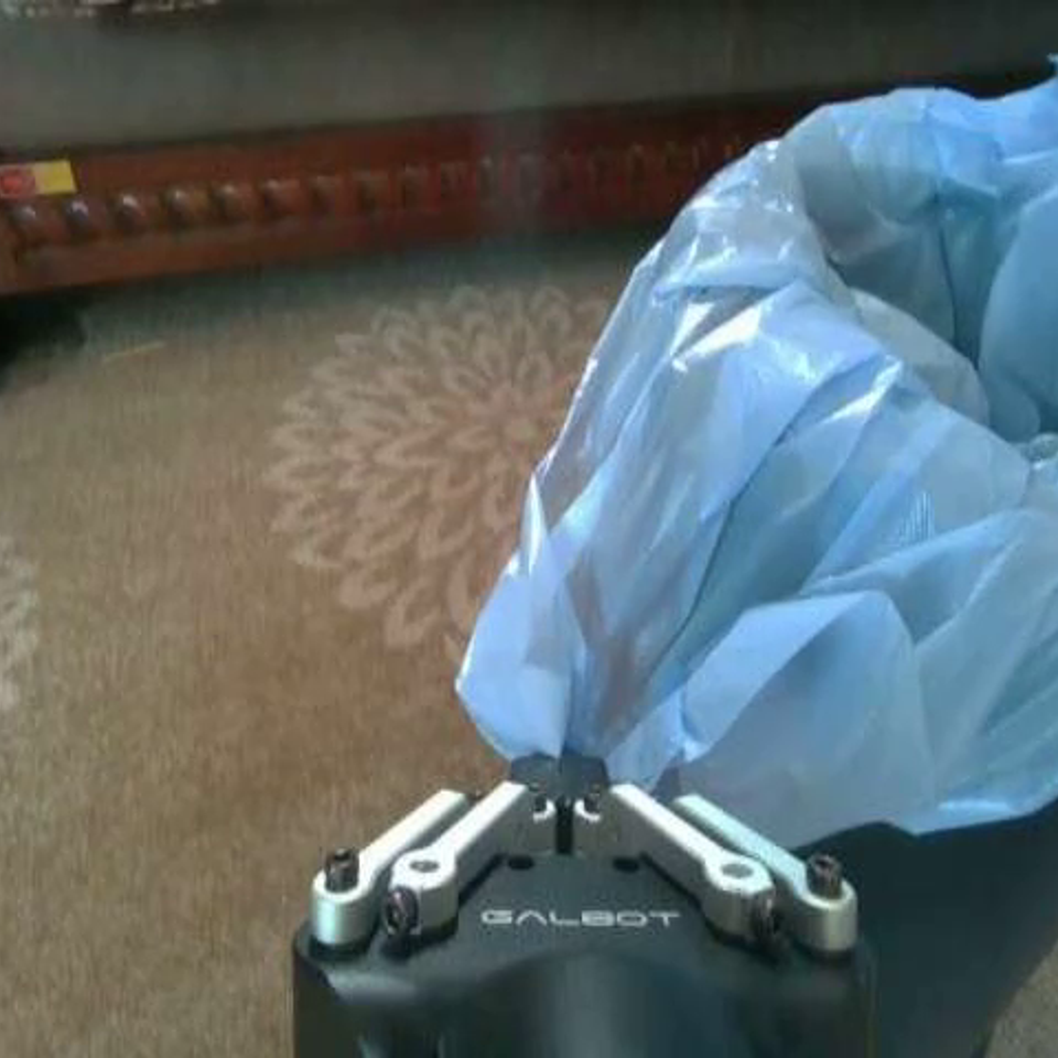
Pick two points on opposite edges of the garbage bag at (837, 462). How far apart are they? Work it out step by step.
Physical span ≈ 24.4 cm
Edges: (837, 106), (837, 829)
Span in pixels = 829 − 106 = 723 px
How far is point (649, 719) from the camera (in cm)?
19.8
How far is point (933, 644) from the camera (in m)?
0.173
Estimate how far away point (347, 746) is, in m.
0.446
